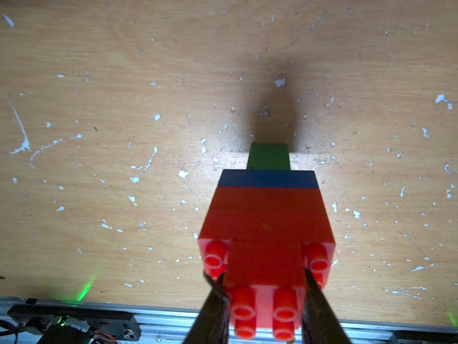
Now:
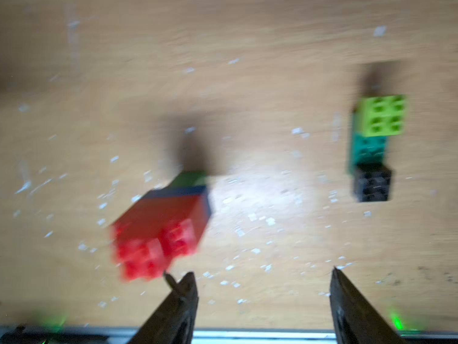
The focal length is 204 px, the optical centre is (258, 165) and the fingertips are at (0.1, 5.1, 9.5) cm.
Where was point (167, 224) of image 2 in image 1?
[304, 249]
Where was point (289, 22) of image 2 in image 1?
out of view
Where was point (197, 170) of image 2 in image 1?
[278, 143]
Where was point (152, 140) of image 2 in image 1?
[217, 95]
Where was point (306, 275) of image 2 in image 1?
[377, 273]
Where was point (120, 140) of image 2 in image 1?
[167, 90]
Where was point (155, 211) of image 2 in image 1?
[263, 218]
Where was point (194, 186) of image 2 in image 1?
[293, 172]
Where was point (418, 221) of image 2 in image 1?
out of view
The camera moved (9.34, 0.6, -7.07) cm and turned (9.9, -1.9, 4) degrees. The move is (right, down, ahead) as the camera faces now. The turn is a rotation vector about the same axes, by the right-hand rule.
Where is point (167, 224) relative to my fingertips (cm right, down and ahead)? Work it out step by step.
In image 1: (304, 249)
Lens distortion: small
Without the rotation = (304, 249) rotated by (-9.9, 1.9, -4) degrees = (323, 291)
Shift in x = 323 - 167 = 156 px
Pixels from centre = 323 - 258 = 65 px
Depth = (focal length * move right - pixels from centre * move ahead) / shift = (204 * 9.34 - 65 * (-7.07)) / 156 = (1905.36 - (-459.55)) / 156 = 2364.91 / 156 = 15.2 cm
Right of the camera: about -6.8 cm
Down from the camera: about 4.1 cm
From the fingertips = (right, down, depth) - fingertips = (-6.8, 4.1, 15.2) - (0.1, 5.1, 9.5) = (-6.9, -1.0, 5.7) cm
If I closed now, would that point be between the fingertips? no
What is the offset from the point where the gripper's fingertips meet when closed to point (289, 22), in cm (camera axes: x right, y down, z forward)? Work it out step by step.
In image 1: out of view, so can't triangulate
Estimated depth: about 18.7 cm
Right of the camera: about 2.8 cm
Down from the camera: about -12.2 cm
From the fingertips = (right, down, depth) - fingertips = (2.8, -12.2, 18.7) - (0.1, 5.1, 9.5) = (2.7, -17.3, 9.2) cm
If I closed now, would that point be between the fingertips? no
